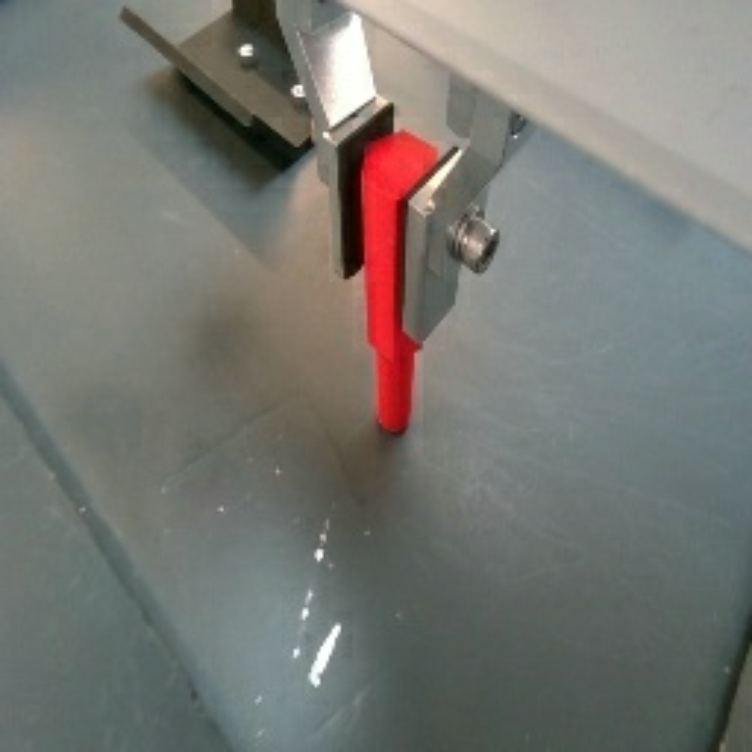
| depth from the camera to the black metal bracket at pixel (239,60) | 0.306 meters |
